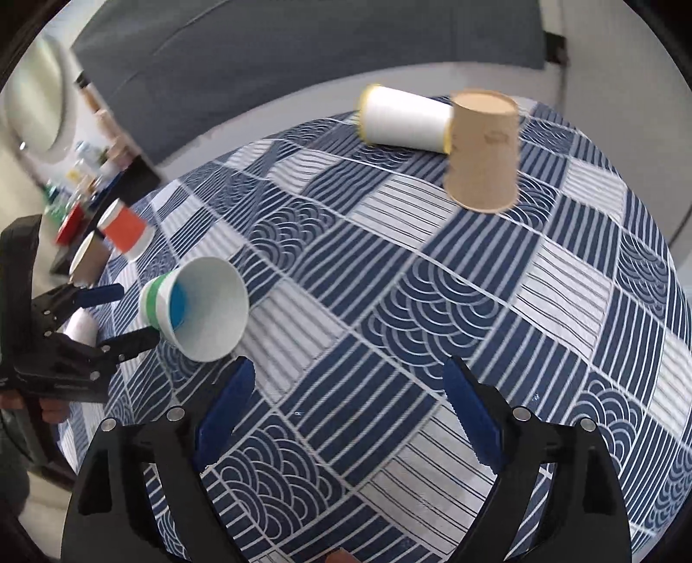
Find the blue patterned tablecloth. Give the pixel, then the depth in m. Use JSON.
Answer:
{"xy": [389, 303], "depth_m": 0.176}

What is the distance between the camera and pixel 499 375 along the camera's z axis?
5.16 inches

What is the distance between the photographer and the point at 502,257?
0.548 feet

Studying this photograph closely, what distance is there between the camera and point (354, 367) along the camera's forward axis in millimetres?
161

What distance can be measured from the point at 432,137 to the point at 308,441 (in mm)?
271

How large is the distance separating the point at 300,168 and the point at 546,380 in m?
0.318

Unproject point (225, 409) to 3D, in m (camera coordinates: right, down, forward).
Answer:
(-0.042, 0.042, 0.080)

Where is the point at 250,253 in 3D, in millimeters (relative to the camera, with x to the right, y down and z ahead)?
(-90, -33, 241)

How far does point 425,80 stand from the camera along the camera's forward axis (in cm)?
45.0

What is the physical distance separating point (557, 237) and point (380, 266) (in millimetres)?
148

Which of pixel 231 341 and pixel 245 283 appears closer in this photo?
pixel 231 341

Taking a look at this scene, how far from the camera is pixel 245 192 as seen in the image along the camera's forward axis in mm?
305

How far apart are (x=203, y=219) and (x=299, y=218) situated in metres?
0.160

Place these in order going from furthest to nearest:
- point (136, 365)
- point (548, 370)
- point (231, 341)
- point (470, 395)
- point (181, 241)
point (181, 241) > point (136, 365) > point (231, 341) > point (548, 370) > point (470, 395)

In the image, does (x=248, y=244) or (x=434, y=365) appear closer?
(x=434, y=365)

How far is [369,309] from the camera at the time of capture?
178 mm

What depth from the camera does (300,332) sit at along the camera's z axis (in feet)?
0.602

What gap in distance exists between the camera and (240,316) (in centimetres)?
18.8
